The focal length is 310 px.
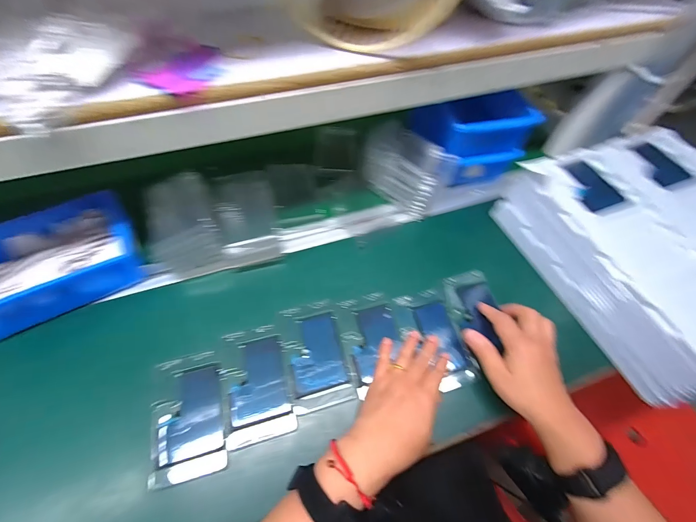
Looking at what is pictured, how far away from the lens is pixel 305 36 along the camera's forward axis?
32.2 centimetres

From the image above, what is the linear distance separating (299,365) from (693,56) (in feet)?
2.144

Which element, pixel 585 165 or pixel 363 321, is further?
pixel 585 165

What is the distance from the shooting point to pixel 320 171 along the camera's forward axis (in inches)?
20.69

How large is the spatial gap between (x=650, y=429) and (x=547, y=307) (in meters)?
0.441

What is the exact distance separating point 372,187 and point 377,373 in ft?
0.974

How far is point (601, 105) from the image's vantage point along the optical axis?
0.495 m

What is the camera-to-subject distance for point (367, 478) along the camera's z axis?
269 millimetres

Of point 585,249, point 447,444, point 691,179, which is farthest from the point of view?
point 691,179

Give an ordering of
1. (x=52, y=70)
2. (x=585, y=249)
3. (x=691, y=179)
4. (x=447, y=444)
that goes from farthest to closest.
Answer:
(x=691, y=179), (x=585, y=249), (x=447, y=444), (x=52, y=70)

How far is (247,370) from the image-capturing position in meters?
0.367

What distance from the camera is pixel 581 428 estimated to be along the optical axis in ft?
1.007

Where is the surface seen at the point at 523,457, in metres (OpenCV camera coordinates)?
(0.187, 0.208, 0.328)

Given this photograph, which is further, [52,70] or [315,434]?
[315,434]

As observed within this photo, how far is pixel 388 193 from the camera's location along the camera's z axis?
19.68 inches

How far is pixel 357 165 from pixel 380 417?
390 mm

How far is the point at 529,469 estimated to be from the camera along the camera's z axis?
319 millimetres

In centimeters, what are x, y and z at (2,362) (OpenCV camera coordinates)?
(-39.6, 11.6, 35.4)

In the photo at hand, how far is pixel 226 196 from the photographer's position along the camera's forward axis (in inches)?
17.77

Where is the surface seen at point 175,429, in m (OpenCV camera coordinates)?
(-0.183, 0.179, 0.329)

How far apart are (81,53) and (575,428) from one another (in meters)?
0.551

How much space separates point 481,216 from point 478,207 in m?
0.016

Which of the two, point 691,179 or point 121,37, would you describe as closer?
point 121,37
